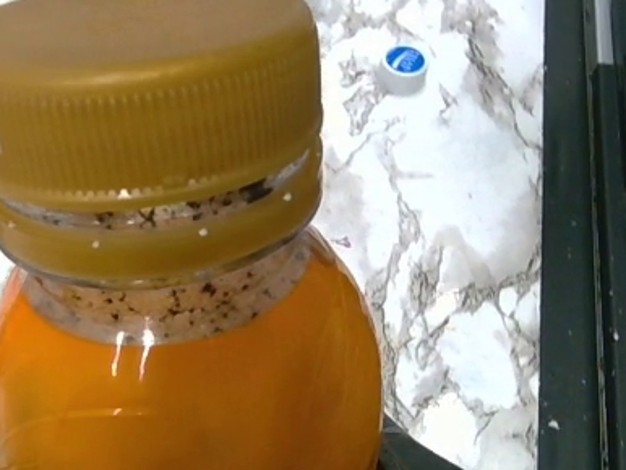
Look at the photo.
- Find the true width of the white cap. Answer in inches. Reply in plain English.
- For the white cap, the width is 1.2 inches.
